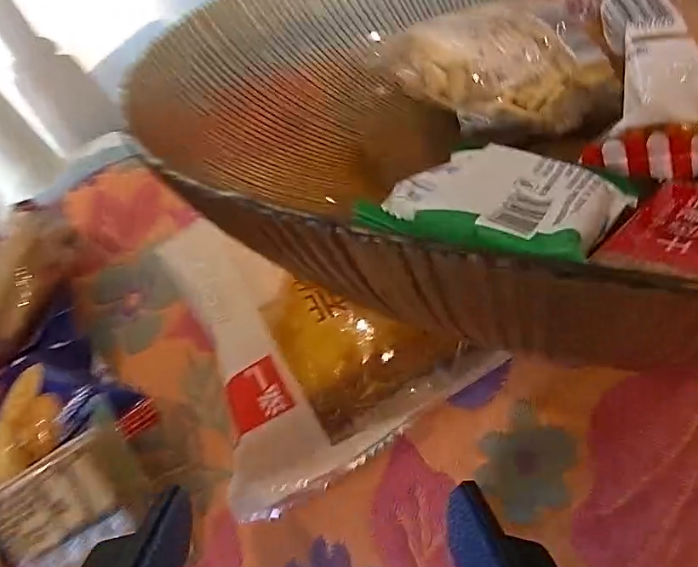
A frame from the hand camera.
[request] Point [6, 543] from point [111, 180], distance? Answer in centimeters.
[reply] approx. 21.5 cm
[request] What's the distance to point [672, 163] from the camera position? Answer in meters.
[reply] approx. 0.141 m
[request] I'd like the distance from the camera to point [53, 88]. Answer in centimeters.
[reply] approx. 35.6 cm
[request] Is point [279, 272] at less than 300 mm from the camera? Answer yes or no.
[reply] yes
